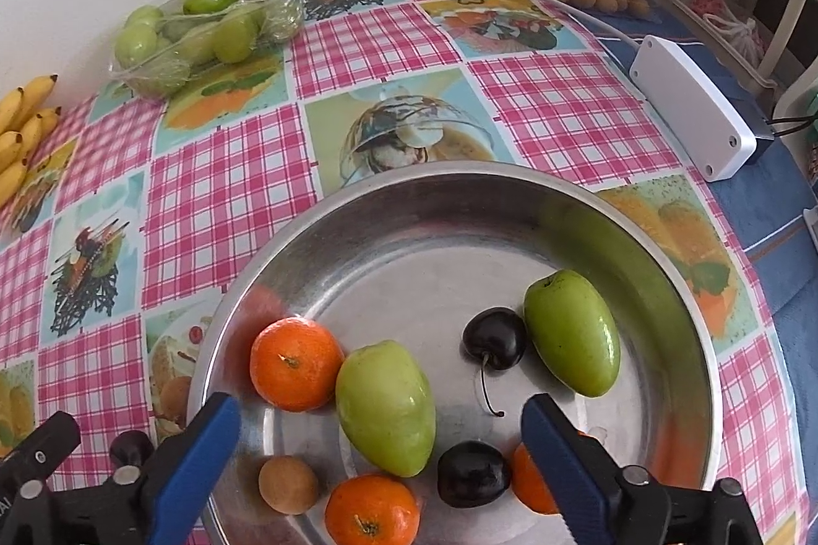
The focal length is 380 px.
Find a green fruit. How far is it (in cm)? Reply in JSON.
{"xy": [385, 404], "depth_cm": 13.2}
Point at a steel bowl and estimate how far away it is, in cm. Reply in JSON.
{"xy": [413, 250], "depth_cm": 18.6}
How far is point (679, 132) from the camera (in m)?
0.194
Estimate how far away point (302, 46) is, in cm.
27.3
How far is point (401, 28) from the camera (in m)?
0.265
